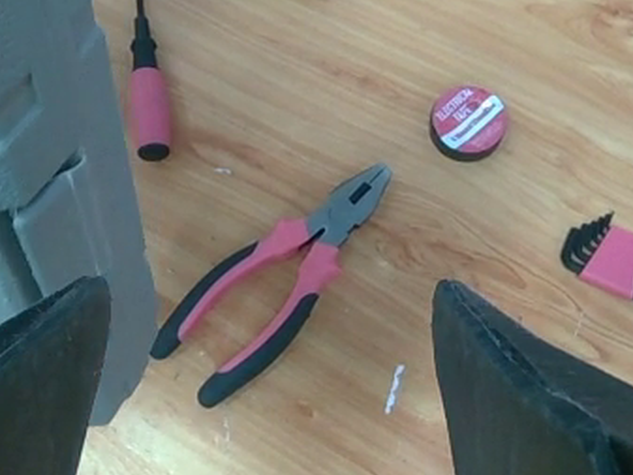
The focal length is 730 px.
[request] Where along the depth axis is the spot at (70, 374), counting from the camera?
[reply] 5.0 inches
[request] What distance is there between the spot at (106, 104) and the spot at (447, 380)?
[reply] 3.7 inches
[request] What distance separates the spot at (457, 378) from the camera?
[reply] 5.1 inches
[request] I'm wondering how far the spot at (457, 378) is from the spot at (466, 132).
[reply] 11.8 inches
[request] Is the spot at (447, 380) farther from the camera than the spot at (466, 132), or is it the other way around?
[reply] the spot at (466, 132)
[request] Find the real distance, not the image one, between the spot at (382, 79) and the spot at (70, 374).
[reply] 13.4 inches
